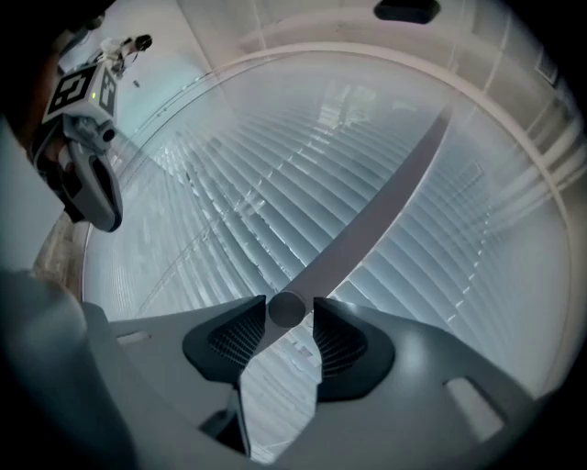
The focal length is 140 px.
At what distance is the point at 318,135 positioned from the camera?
0.23 meters

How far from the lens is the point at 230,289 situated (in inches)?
6.62

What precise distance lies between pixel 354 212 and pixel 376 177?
0.07 m

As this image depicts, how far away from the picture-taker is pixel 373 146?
0.20 meters

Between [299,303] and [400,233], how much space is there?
0.14 meters

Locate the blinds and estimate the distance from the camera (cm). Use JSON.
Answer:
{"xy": [203, 184], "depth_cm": 25.5}

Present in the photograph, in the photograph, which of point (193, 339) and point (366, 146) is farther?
point (366, 146)

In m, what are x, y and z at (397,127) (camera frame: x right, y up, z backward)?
(0.214, 0.216, -0.205)

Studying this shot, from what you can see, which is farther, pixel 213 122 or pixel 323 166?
pixel 213 122

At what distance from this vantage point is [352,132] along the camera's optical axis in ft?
0.72

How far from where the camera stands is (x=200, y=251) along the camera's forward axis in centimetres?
20.0

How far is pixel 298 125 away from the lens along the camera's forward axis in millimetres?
257

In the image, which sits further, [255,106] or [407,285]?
[255,106]

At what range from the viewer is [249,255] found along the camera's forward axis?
180mm

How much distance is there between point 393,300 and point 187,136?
2.282 ft

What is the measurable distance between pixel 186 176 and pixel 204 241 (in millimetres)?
206

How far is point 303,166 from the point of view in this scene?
0.21 meters

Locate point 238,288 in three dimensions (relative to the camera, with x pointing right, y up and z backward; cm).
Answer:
(-7.2, -7.3, -16.6)
